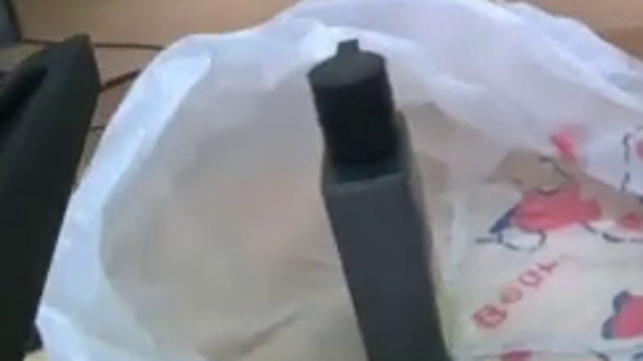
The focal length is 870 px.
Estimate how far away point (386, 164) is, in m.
0.344
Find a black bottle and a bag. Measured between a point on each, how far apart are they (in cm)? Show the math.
Black bottle: pixel (370, 185), depth ≈ 33.8 cm
Bag: pixel (604, 262), depth ≈ 41.5 cm
Gap across the image ≈ 12.1 cm
Depth gap = 41.5 - 33.8 = 7.7 cm
Straight-line distance = √(gap across the image² + depth gap²) = √(12.1² + 7.7²) = 14.3 cm
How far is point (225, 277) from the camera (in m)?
0.407
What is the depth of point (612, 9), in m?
0.637
